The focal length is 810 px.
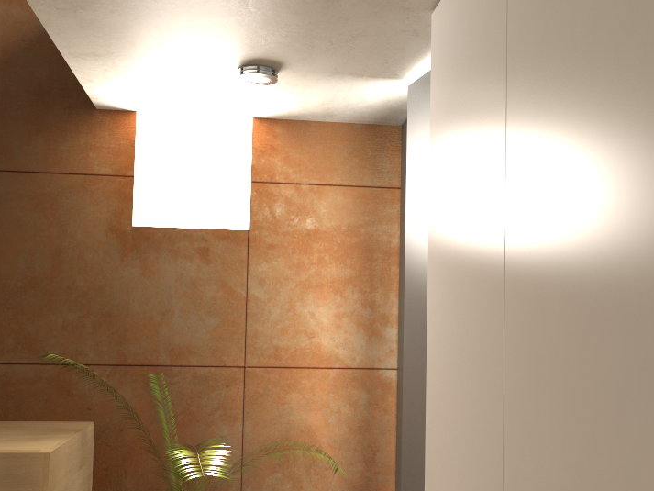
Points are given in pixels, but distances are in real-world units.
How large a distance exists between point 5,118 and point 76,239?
2.32ft

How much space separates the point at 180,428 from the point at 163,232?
101 centimetres

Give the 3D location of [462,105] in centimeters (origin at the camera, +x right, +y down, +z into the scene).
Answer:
(40, -41, 238)

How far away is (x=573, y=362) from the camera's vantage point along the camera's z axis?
1523 millimetres

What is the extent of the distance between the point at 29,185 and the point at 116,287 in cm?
68

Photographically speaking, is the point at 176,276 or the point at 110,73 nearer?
the point at 110,73

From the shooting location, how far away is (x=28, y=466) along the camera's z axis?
3108mm

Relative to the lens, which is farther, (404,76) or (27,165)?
(27,165)

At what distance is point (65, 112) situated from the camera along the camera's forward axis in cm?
425

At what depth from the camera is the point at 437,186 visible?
264 centimetres

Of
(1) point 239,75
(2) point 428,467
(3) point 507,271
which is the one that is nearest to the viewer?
(3) point 507,271

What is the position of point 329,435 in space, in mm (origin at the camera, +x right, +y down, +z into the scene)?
(15, 996, 4232)

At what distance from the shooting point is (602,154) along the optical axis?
1.44m

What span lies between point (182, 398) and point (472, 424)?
91.9 inches

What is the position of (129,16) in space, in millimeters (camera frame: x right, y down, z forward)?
(-708, -819, 2977)

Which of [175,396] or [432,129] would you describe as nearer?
[432,129]

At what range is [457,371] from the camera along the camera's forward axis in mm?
2327

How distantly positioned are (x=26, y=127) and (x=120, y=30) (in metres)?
1.35

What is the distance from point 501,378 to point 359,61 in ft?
6.00

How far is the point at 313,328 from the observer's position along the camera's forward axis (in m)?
4.28

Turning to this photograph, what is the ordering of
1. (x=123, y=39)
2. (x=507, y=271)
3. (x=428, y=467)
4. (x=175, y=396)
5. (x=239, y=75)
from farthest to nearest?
1. (x=175, y=396)
2. (x=239, y=75)
3. (x=123, y=39)
4. (x=428, y=467)
5. (x=507, y=271)

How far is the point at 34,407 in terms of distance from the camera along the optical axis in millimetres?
4087

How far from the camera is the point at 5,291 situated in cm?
413
